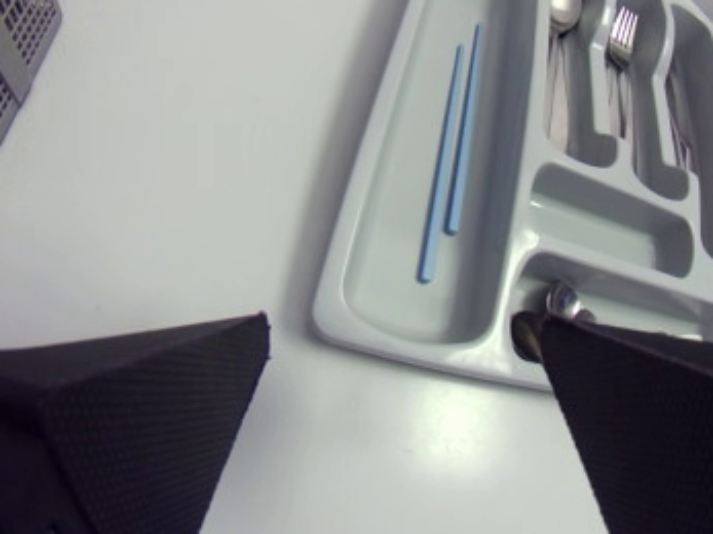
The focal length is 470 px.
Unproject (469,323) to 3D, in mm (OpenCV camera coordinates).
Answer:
(58, 30, 236)

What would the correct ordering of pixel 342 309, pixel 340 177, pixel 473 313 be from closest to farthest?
pixel 342 309, pixel 473 313, pixel 340 177

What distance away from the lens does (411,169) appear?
26.8 cm

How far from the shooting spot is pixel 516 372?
212 millimetres

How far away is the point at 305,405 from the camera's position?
0.224 m

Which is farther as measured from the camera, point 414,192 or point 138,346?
point 414,192

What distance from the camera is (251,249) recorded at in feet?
0.791

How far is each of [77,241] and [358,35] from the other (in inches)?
8.80

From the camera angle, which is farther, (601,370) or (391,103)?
(391,103)

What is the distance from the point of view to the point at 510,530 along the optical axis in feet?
0.717

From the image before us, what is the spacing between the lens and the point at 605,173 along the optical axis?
0.240 m

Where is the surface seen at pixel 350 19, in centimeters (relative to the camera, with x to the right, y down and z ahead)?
(-0.8, -17.2, 29.5)

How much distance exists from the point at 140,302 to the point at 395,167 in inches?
6.34

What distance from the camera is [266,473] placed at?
211 mm

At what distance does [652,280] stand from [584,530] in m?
0.157

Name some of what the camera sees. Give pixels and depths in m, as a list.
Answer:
- organizer (379, 220): 0.255 m

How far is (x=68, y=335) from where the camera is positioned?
211mm

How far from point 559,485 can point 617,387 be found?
203 mm
